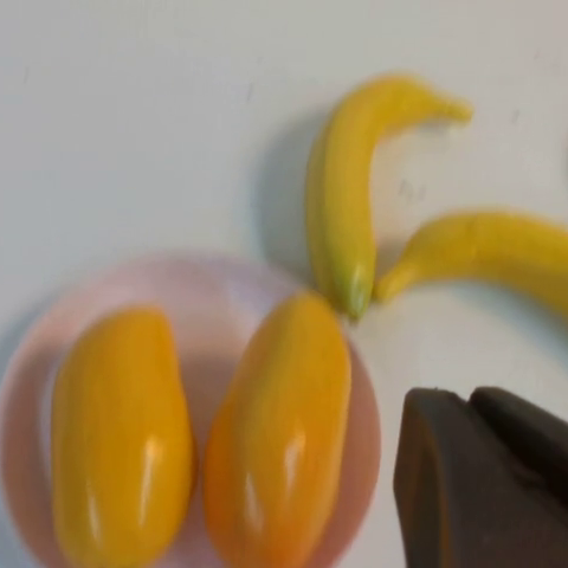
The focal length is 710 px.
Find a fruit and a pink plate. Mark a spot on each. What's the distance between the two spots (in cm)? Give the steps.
Fruit: at (272, 462), depth ~ 28.1 cm
Pink plate: at (214, 298), depth ~ 40.3 cm
Difference across the image ~ 6.6 cm
Depth difference = 40.3 - 28.1 = 12.2 cm
Distance = sqrt(difference across the image**2 + depth difference**2) = sqrt(6.6**2 + 12.2**2) = 13.9 cm
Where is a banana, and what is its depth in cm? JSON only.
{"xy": [391, 103], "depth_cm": 44.0}
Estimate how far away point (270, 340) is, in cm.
32.4
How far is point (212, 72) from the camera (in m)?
0.51
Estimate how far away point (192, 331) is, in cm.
39.3
